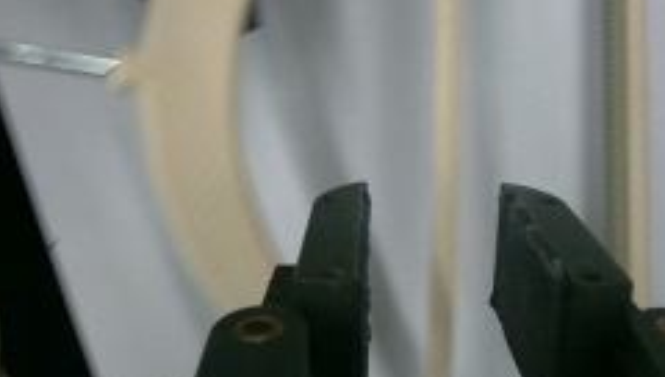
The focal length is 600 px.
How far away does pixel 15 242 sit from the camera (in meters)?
0.237

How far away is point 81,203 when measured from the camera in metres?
0.192

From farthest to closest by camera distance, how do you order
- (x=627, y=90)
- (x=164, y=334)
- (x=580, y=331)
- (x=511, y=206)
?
1. (x=164, y=334)
2. (x=627, y=90)
3. (x=511, y=206)
4. (x=580, y=331)

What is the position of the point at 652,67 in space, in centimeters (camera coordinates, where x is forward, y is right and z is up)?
(16.2, 9.0, 3.4)

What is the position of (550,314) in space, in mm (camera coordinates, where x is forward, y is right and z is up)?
(77, 29, -17)

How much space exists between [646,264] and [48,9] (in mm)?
197

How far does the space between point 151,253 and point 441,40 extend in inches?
4.24

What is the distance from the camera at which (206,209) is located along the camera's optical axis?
0.339 ft

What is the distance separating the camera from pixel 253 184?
182mm

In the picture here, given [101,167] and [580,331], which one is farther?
[101,167]

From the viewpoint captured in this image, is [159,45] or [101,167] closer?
[159,45]

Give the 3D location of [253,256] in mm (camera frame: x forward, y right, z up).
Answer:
(104, -13, -12)

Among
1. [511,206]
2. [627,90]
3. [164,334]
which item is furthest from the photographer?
[164,334]

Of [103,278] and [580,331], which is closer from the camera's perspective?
[580,331]

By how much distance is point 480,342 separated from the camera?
16.6 centimetres

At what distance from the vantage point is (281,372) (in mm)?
63

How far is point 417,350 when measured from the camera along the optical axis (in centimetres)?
16.9

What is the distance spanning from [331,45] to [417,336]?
0.089 meters

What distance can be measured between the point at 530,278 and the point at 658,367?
26 millimetres

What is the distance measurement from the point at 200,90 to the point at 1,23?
5.24 inches

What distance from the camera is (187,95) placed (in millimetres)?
104

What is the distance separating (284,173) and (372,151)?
0.089 feet

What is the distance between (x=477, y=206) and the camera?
0.169 metres
